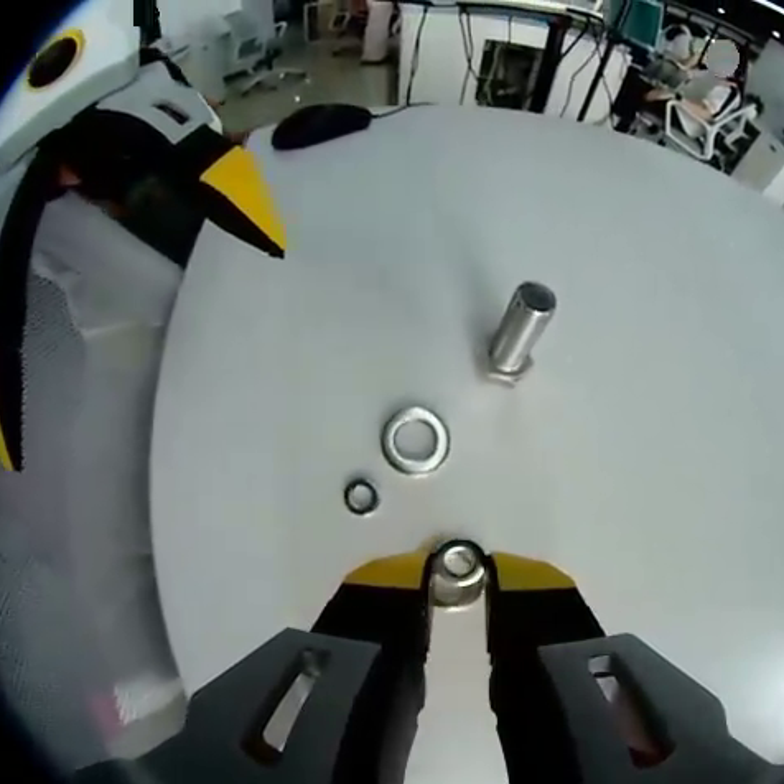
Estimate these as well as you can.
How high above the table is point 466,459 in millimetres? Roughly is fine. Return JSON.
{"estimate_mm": 0}

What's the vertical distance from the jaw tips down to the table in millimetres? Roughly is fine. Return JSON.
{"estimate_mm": 37}

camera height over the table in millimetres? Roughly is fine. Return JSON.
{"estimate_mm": 175}

